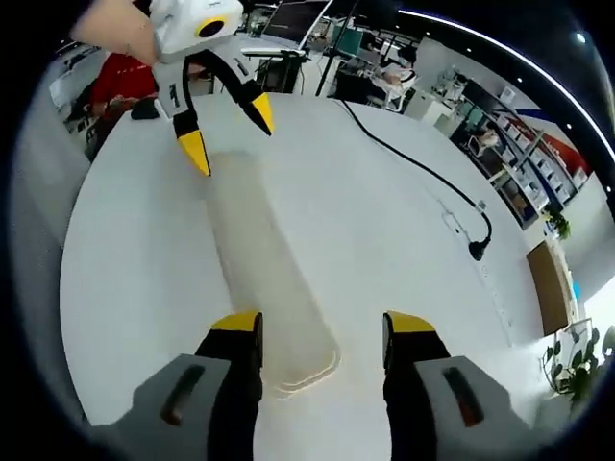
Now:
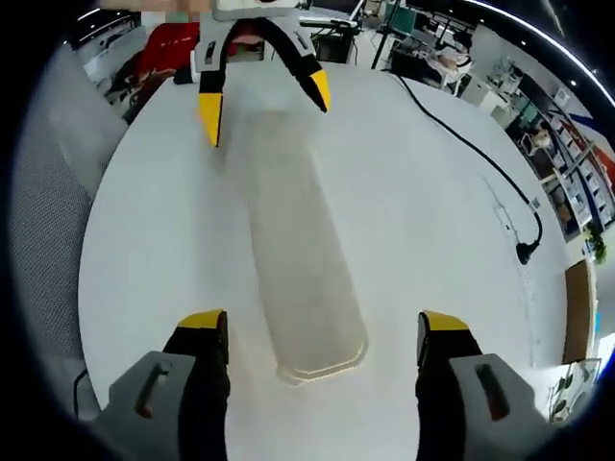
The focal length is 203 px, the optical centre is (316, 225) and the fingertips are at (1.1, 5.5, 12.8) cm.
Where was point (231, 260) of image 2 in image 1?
[204, 287]
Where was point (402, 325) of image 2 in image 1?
[367, 331]
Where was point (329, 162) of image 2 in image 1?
[281, 192]
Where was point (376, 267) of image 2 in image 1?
[335, 283]
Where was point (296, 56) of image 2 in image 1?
[237, 83]
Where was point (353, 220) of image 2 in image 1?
[308, 244]
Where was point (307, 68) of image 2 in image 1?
[250, 95]
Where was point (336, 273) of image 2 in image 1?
[301, 289]
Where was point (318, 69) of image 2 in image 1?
[260, 94]
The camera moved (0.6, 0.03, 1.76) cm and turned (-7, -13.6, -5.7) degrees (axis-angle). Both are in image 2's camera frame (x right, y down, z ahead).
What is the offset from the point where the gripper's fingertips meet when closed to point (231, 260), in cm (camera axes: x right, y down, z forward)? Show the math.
Same point in image 1: (204, 287)
Lens distortion: too large to triangulate
Estimated depth ≈ 14.3 cm
Right of the camera ≈ -6.5 cm
Down from the camera ≈ 2.7 cm
Offset = (right, down, depth) - fingertips = (-6.5, 2.7, 14.3) - (1.1, 5.5, 12.8) = (-7.6, -2.8, 1.5) cm
Between the fingers? no
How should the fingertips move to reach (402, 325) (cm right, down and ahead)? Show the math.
Same point in image 1: (367, 331)
Lens distortion: too large to triangulate
Estimated depth ≈ 13.8 cm
Right of the camera ≈ 6.8 cm
Down from the camera ≈ 8.0 cm
Offset = (right, down, depth) - fingertips = (6.8, 8.0, 13.8) - (1.1, 5.5, 12.8) = (5.7, 2.5, 1.0) cm
Between the fingers? no
